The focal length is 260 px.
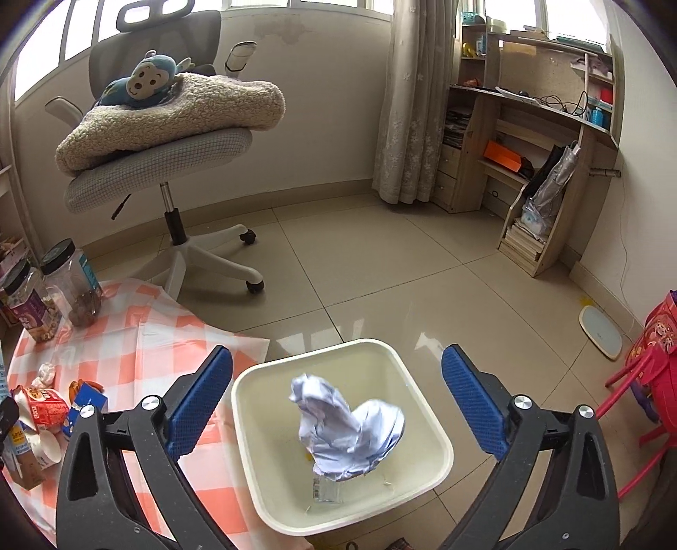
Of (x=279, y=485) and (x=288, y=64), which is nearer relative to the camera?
(x=279, y=485)

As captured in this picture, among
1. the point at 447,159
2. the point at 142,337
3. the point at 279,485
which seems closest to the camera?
the point at 279,485

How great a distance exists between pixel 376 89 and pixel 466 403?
1.481 m

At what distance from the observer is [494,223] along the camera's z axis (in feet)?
4.315

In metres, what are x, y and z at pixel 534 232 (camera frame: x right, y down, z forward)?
(0.851, -0.193, 0.886)

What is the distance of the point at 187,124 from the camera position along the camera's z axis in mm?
385

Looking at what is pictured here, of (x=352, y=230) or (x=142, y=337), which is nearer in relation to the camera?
(x=142, y=337)

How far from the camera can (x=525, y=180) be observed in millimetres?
986

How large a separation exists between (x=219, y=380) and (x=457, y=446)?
23.01 inches

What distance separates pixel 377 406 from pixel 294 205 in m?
1.290

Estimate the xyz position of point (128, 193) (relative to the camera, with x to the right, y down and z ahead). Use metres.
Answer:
(-0.421, -0.167, 0.377)

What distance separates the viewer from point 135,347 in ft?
1.037

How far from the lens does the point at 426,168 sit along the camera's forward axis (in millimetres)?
1211

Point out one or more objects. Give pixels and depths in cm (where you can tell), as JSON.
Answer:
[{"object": "office chair", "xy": [168, 169], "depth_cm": 40.2}, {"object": "blue monkey plush", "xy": [144, 83]}, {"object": "cream square bin", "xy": [427, 427], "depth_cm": 26.6}, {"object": "crumpled pale blue paper ball", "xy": [347, 427], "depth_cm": 15.7}, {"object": "fleece blanket", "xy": [168, 118], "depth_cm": 35.5}]

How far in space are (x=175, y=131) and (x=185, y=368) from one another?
0.437 m

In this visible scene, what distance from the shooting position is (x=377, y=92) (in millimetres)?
1132

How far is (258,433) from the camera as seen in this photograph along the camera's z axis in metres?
0.310

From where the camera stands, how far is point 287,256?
97.8 cm
